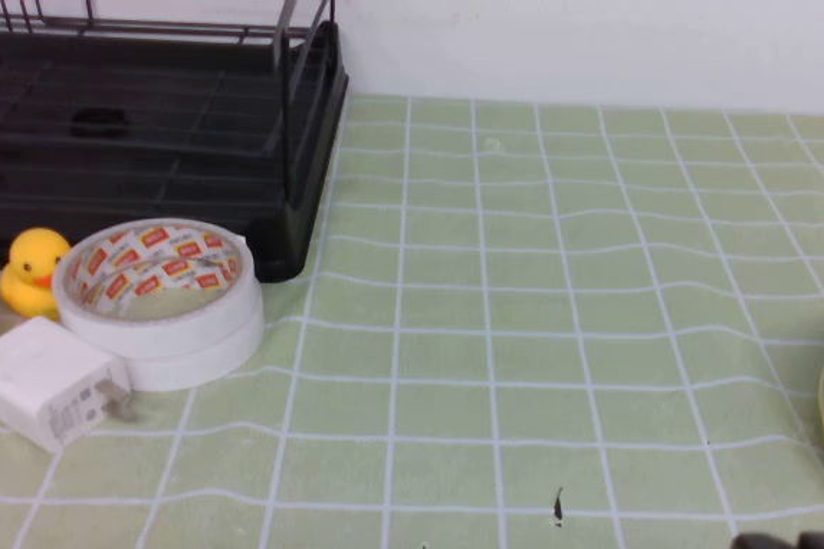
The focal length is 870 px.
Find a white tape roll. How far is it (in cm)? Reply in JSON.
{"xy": [163, 291], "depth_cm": 46.1}
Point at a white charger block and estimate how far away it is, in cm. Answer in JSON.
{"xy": [45, 374], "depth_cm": 36.2}
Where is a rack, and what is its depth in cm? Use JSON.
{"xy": [121, 121], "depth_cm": 56.4}
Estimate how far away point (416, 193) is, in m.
0.53
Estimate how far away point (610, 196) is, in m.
0.55
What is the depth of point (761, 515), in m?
0.37
